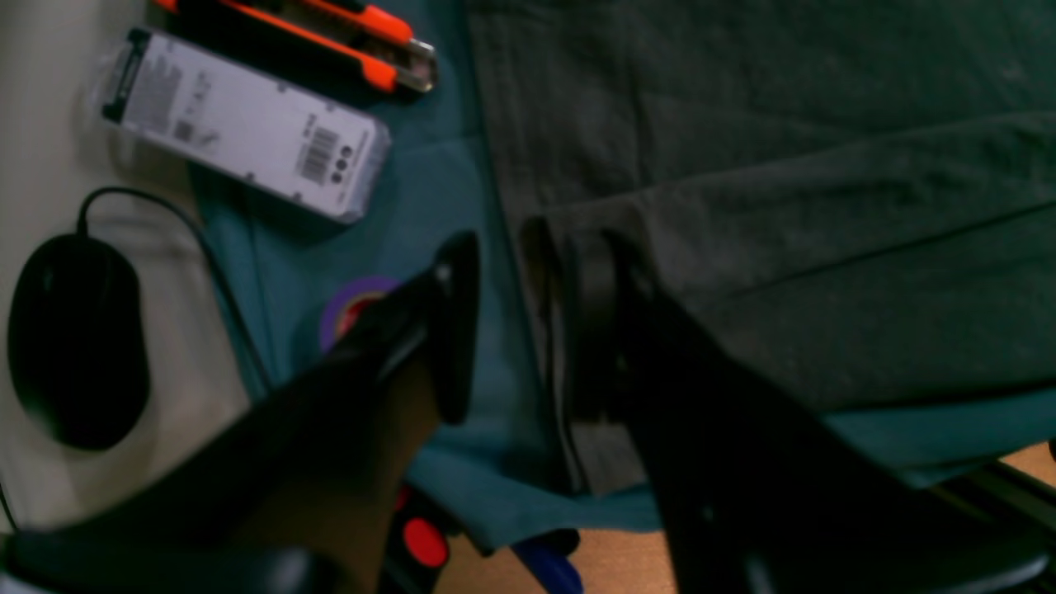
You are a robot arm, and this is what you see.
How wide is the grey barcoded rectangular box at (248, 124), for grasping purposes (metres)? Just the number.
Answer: 0.048
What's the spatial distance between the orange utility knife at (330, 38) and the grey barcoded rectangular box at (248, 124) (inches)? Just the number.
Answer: 2.1
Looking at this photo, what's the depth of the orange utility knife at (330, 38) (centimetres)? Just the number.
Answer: 19.9
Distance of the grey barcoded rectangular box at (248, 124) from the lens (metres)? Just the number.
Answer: 0.197
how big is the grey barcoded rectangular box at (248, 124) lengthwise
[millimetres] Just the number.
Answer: 137
